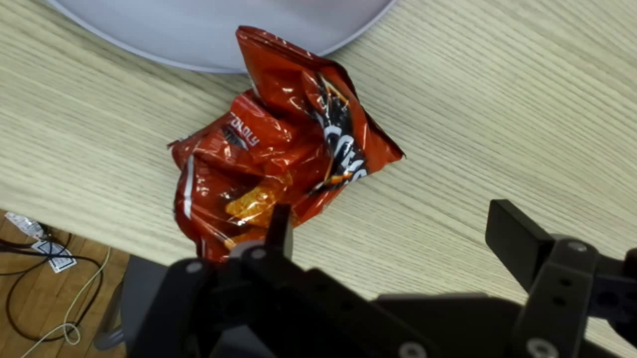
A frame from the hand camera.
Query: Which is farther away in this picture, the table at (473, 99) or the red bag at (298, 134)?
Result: Farther: the table
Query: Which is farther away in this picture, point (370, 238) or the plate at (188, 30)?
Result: Farther: point (370, 238)
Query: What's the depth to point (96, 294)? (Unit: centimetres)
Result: Approximately 96.9 centimetres.
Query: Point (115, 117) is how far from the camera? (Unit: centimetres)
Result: It's 21.8 centimetres away.
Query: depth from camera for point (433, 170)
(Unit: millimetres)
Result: It's 264 millimetres away.
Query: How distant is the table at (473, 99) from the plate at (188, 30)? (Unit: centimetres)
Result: Just about 19.5 centimetres.
